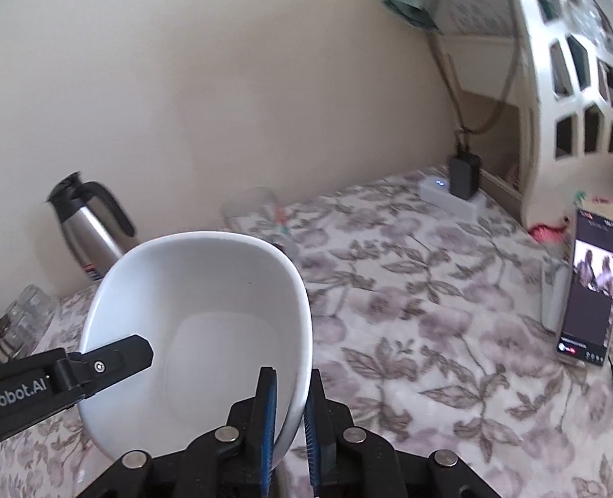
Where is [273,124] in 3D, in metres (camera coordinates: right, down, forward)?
(-0.057, -0.240, 0.535)

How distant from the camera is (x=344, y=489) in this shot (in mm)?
55

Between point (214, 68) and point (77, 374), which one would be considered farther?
point (214, 68)

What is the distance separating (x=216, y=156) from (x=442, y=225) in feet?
1.39

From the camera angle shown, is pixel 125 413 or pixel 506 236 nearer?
pixel 125 413

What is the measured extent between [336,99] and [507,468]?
1.976ft

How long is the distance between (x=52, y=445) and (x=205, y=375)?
44.4 centimetres

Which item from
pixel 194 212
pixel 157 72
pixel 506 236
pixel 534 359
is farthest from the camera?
pixel 194 212

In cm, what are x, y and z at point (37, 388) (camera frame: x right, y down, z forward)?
(-7.6, 3.6, 5.2)

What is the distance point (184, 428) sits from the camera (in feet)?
0.41

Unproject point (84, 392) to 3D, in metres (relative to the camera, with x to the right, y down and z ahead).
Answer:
(-0.081, 0.049, 0.077)

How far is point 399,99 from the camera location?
0.53 m

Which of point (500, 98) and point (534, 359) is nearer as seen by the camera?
point (534, 359)

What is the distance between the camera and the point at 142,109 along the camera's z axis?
1.539 ft

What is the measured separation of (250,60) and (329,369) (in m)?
0.52

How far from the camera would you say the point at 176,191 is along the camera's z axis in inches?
22.49

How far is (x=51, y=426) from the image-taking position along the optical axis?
303 mm

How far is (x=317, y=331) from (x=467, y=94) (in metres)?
0.55

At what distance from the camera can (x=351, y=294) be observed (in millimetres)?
364

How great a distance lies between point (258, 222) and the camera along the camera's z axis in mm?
388

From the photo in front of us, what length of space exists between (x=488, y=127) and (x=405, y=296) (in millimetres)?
473

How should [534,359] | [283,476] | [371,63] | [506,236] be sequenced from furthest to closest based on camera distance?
[371,63] > [506,236] > [534,359] > [283,476]

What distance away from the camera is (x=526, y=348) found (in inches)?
9.45
